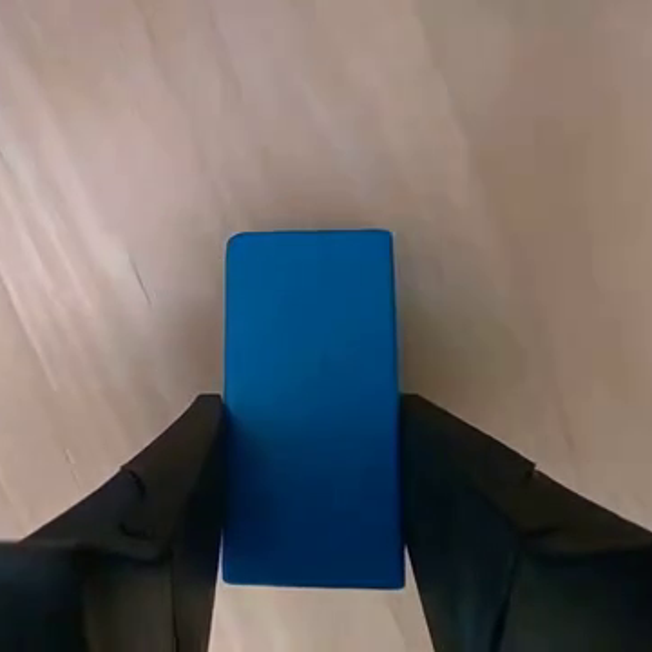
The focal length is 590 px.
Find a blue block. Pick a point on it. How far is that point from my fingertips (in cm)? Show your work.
Where the fingertips would meet: at (303, 433), depth ≈ 11.0 cm
Blue block: at (310, 319), depth ≈ 9.7 cm
Forward = object depth - fingertip depth = 9.7 - 11.0 = -1.3 cm
Right of the fingertips ≈ 0.0 cm
Down from the fingertips ≈ -2.1 cm
Straight-line distance = sqrt(forward^2 + right^2 + down^2) = sqrt((-1.3)^2 + 0.0^2 + (-2.1)^2) = 2.5 cm
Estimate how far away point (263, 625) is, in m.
0.121
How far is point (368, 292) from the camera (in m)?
0.097
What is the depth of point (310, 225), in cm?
11.1
